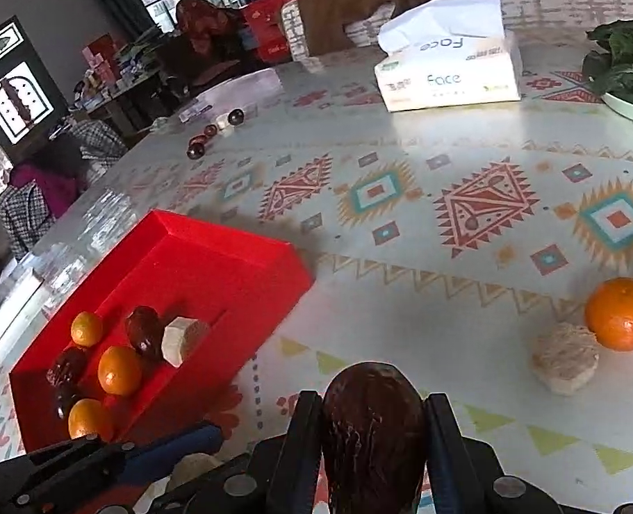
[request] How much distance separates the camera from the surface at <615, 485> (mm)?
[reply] approx. 116 millimeters
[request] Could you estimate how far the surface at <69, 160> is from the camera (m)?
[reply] approx. 1.116 meters
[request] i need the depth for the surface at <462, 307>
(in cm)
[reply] approx. 21.5 centimeters
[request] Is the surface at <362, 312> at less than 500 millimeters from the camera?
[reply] yes
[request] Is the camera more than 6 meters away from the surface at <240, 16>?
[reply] no
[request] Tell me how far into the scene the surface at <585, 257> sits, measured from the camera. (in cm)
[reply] approx. 20.1 centimeters
